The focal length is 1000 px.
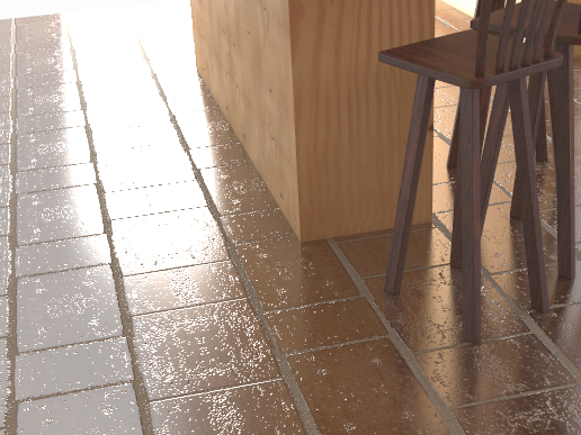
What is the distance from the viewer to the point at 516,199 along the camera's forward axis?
12.8 ft

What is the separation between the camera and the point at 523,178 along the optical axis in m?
3.13

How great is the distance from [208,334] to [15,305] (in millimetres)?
746

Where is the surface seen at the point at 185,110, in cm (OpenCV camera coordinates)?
(-56, -57, 534)

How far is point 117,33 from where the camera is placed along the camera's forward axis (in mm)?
6946

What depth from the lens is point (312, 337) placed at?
10.5ft

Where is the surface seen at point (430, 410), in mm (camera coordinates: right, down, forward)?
(397, 548, 2818)

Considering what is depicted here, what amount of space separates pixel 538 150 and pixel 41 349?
2.37 m

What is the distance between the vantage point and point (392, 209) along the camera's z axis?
3876 mm

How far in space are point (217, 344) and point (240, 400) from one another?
326 millimetres

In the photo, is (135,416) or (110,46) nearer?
(135,416)

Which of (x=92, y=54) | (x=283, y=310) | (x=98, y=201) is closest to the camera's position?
(x=283, y=310)

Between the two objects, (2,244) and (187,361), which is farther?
(2,244)

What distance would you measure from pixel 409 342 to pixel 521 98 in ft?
2.72

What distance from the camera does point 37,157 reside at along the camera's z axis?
481cm

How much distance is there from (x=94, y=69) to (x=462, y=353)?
12.4 ft

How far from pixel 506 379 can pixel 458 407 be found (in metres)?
0.20

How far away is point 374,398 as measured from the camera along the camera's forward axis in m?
2.89

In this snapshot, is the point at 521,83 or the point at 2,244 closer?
the point at 521,83

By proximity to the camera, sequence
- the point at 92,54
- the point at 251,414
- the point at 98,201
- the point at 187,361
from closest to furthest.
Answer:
the point at 251,414
the point at 187,361
the point at 98,201
the point at 92,54

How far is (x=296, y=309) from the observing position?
11.1ft

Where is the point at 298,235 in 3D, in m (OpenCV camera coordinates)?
(0.03, 0.07, 3.85)

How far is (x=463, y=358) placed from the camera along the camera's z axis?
3056 mm
